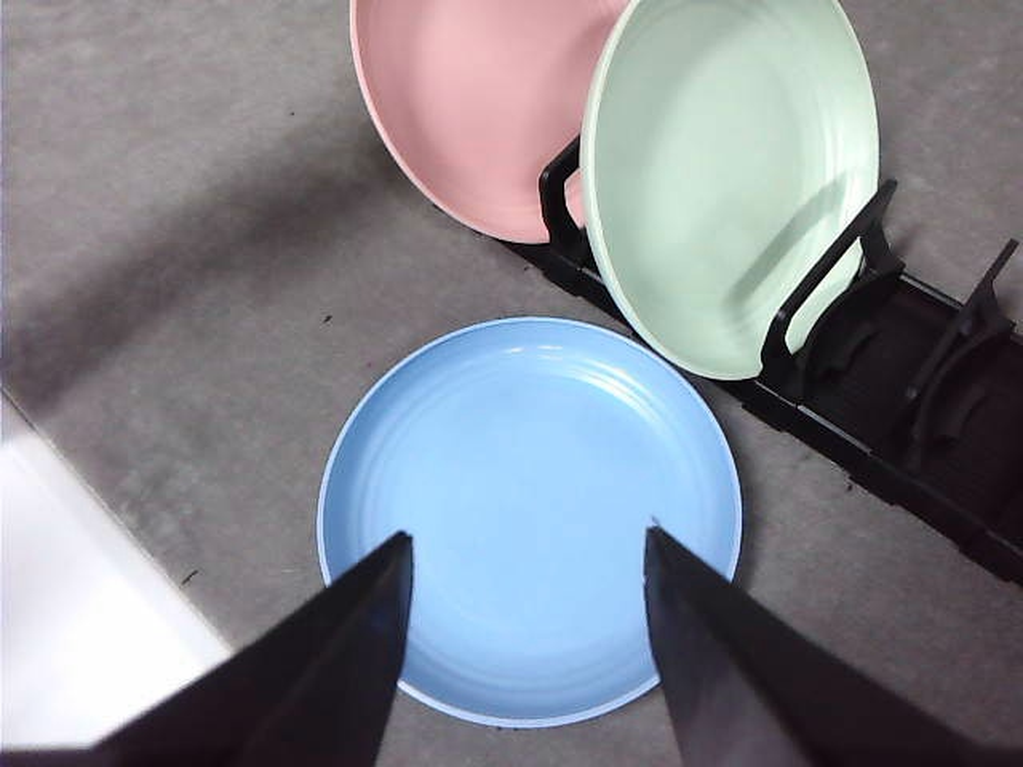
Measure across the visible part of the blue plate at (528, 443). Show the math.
True span ~ 19.9 cm
Edge pixels: (416, 352), (652, 686)
Apparent span = sqrt((652 - 416)**2 + (686 - 352)**2) = 409 px
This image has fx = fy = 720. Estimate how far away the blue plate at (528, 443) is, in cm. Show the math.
Depth = focal length * true span / apparent span = 720 * 19.9 / 409 = 35.0 cm
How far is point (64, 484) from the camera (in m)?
0.39
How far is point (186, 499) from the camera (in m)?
0.38
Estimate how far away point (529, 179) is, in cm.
41.4
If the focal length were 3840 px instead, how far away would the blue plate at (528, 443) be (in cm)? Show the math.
Depth = focal length * true span / apparent span = 3840 * 19.9 / 409 = 186.8 cm
